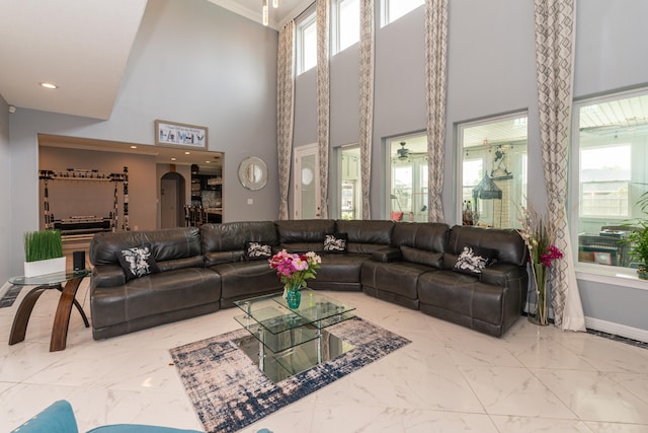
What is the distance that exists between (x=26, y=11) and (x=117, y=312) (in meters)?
2.41

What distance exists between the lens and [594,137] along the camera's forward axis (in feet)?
10.5

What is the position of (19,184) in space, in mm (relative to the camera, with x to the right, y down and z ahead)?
(-4485, -478, 4523)

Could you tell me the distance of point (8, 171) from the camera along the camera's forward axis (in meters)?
4.37

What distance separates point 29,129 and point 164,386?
4.72 metres

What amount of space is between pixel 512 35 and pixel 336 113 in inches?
120

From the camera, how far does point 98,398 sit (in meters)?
2.03

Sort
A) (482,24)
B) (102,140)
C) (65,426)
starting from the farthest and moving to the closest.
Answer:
(102,140), (482,24), (65,426)

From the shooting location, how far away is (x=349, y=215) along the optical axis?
598cm

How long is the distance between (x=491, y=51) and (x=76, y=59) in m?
4.49

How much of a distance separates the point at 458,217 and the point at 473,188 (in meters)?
0.45

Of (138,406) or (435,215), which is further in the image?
(435,215)

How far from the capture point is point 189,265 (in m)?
3.76

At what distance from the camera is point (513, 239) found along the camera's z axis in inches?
132

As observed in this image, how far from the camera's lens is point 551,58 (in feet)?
10.4

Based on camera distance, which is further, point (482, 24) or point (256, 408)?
point (482, 24)

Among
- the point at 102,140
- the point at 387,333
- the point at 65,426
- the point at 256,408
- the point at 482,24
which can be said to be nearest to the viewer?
the point at 65,426

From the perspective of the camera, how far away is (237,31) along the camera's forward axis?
252 inches

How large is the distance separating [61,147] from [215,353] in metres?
8.16

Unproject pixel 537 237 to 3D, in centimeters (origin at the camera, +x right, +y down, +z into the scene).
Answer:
(228, 23, 328)

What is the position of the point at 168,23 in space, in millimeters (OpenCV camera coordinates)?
(-2807, -3475, 5543)

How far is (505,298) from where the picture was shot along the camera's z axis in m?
2.84

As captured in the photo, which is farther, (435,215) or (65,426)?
(435,215)
